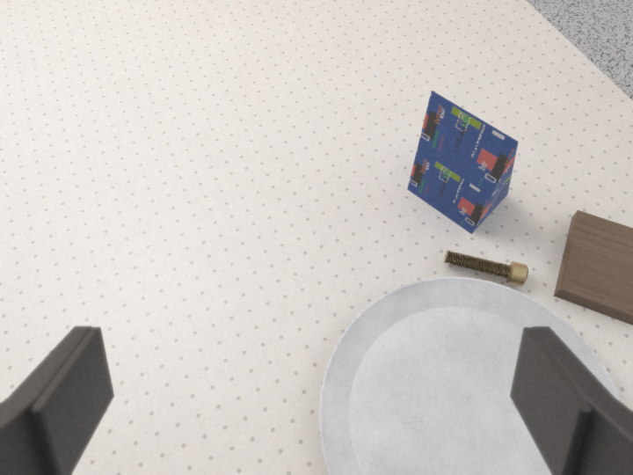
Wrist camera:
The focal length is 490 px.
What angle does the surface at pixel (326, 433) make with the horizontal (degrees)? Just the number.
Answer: 33
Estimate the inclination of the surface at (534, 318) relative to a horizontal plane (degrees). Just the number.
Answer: 29
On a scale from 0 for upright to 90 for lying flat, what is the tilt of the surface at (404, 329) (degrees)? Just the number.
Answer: 90
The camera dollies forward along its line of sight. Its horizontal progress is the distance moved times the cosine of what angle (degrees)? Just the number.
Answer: 60
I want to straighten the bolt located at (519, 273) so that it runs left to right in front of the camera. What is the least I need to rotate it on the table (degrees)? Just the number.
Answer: 17
